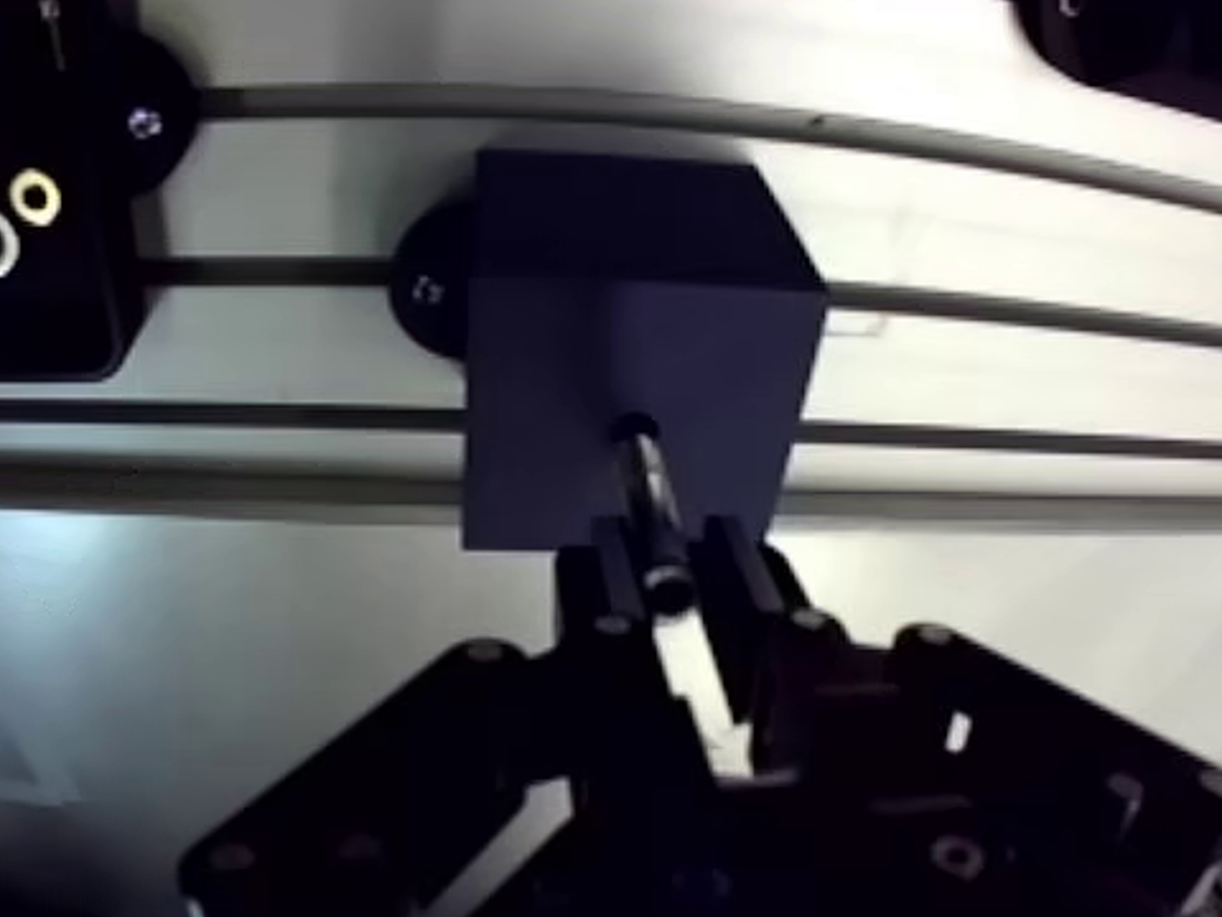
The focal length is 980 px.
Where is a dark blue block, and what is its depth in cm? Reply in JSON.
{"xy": [630, 329], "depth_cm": 19.6}
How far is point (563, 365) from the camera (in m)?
0.20
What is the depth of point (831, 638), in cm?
13.2
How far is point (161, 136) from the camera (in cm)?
22.6
